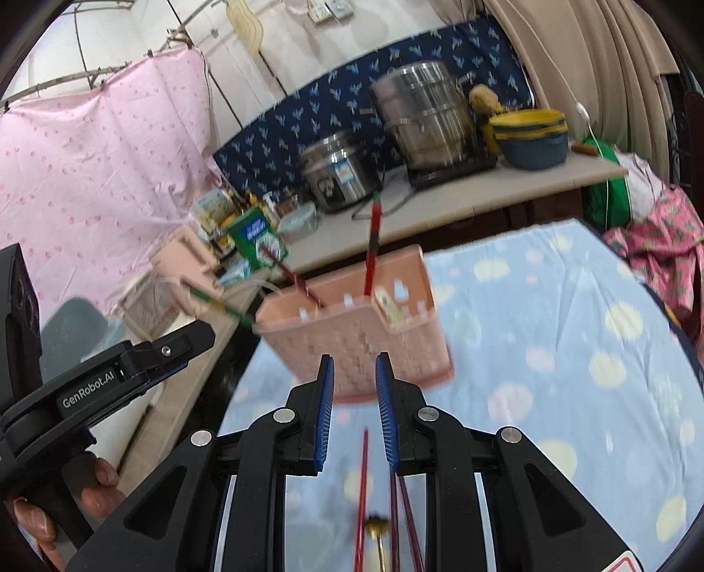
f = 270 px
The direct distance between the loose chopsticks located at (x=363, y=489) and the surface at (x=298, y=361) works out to 15.6 centimetres.
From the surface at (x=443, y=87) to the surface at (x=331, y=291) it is 67.1 centimetres.
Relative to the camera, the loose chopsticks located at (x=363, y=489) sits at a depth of 22.8 centimetres.
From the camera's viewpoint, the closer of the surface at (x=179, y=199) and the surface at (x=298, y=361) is the surface at (x=298, y=361).
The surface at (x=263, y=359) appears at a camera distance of 47.5 centimetres.
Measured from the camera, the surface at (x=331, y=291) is 30.0 centimetres away.
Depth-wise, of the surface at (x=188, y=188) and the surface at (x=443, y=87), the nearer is the surface at (x=443, y=87).
